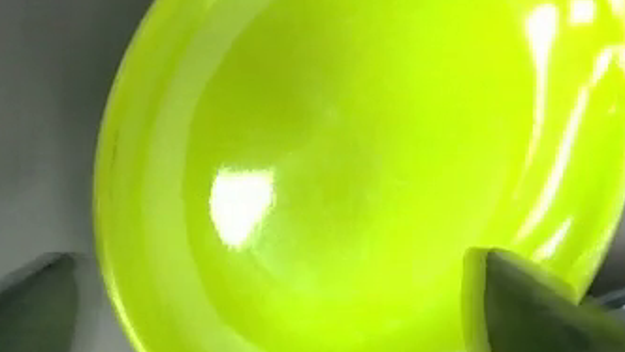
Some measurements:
The Euclidean distance from the gripper fingertips to the lime green plate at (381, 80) is 6.0 centimetres.
